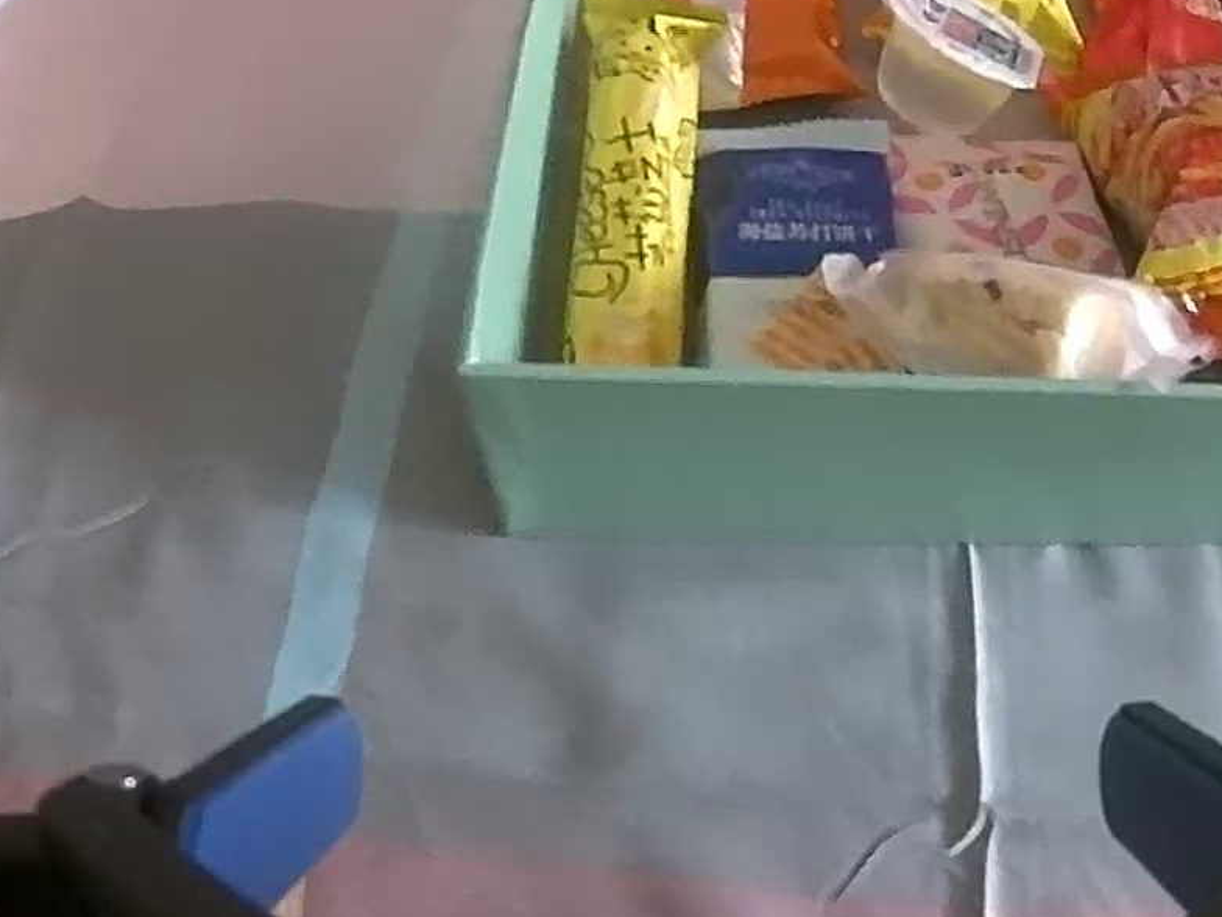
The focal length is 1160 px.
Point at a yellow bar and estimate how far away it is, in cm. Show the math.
Position in the image: (636, 178)
Opposite edges: (575, 176), (694, 183)
Span in pixels = sqrt((694 - 575)^2 + (183 - 176)^2) = 119 px
Actual span: about 2.8 cm
Depth = focal length * actual span / span in pixels = 1160 * 2.8 / 119 = 27.3 cm
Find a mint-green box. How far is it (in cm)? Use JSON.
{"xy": [1182, 467], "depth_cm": 21.0}
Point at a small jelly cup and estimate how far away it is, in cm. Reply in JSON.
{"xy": [956, 46], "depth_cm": 26.8}
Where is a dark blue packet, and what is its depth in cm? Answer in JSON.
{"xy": [800, 209], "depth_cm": 26.6}
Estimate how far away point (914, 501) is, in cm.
22.1
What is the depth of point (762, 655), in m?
0.224
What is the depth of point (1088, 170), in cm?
28.6
